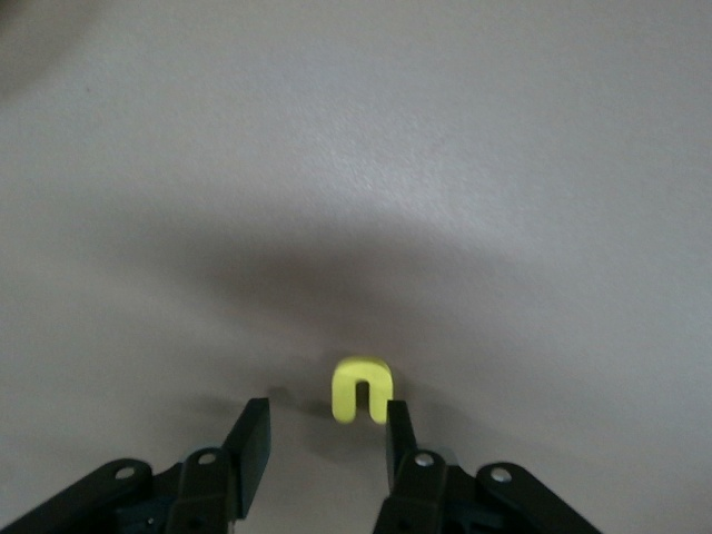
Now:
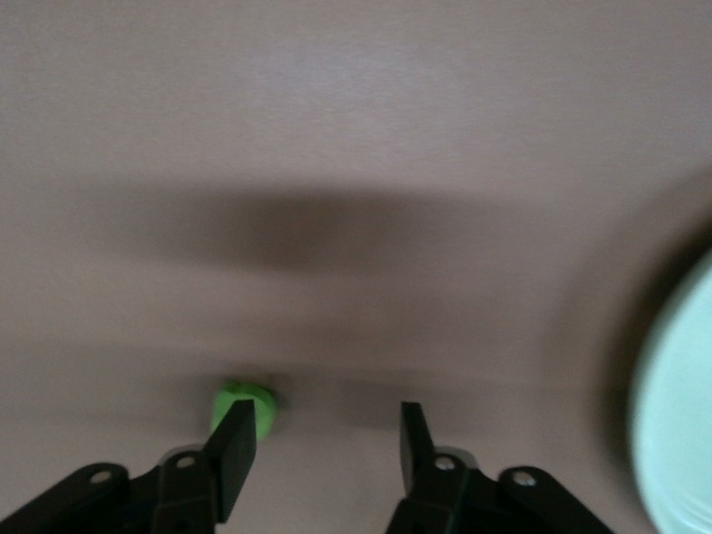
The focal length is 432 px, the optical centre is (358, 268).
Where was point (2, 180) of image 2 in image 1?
[142, 373]
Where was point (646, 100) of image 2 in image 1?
out of view
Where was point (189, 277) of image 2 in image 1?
[283, 499]
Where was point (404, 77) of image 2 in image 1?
[533, 377]
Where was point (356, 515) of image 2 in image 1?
out of view
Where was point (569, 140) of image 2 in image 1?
[669, 464]
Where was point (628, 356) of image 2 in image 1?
out of view
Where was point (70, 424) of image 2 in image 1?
out of view
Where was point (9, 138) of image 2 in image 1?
[162, 341]
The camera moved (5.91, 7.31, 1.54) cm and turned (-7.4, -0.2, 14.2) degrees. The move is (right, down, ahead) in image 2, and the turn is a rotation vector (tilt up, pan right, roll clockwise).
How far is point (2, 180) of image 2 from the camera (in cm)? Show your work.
Same point in image 1: (142, 373)
Lens distortion: small
Corrected for the turn = (142, 373) rotated by (7.4, 0.2, -14.2) degrees = (175, 363)
Parallax in y = 363 - 180 = 183 px
Pixels from centre = 363 - 268 = 95 px
Depth = (focal length × move down - pixels from centre × move ahead) / parallax = (432 × 7.31 - 95 × 1.54) / 183 = (3157.92 - 146.3) / 183 = 3011.62 / 183 = 16.5 cm
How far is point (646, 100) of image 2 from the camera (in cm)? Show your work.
Same point in image 1: out of view, so can't triangulate
Depth ≈ 16.2 cm
